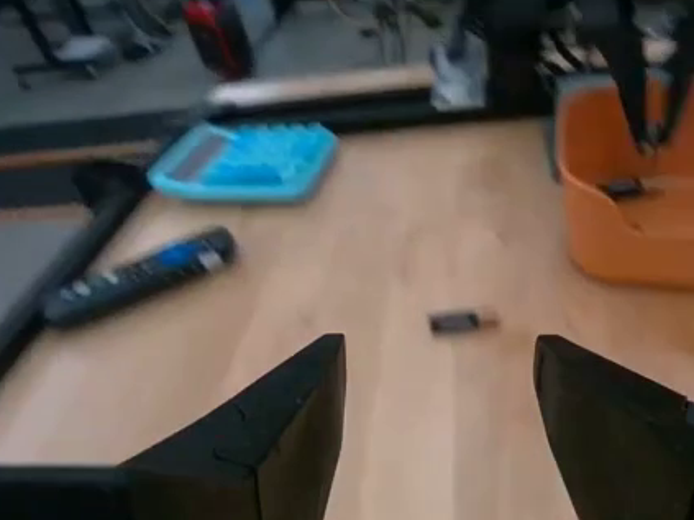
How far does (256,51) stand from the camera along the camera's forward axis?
341.3 centimetres

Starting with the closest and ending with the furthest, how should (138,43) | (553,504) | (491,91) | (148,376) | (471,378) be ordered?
(553,504), (471,378), (148,376), (491,91), (138,43)

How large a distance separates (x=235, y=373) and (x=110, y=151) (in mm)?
2658

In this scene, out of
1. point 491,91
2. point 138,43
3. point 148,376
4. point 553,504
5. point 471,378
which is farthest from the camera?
point 138,43

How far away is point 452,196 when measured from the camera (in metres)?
0.429

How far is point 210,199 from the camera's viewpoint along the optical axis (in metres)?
0.481

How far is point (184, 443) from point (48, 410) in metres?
0.326

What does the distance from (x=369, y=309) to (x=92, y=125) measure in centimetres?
309.2

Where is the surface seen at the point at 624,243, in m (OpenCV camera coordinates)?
(0.158, -0.009, 0.288)

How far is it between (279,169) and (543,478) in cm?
32.9

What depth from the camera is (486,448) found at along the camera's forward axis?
25.5 cm

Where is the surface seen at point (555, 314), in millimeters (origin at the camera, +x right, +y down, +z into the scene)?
(126, 33, 311)

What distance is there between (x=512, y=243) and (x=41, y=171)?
2.809 metres

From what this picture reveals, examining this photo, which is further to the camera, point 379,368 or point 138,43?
point 138,43

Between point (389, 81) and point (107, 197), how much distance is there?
12.59 inches

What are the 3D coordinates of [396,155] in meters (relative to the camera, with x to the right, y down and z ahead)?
(0.047, -0.098, 0.497)

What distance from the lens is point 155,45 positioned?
3.853 m

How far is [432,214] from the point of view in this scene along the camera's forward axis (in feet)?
1.358

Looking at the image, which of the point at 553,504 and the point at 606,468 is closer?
the point at 606,468

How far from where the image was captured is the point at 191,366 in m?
0.342

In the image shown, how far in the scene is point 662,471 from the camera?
6.0 centimetres

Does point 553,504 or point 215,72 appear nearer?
point 553,504

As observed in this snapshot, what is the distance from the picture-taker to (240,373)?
329mm
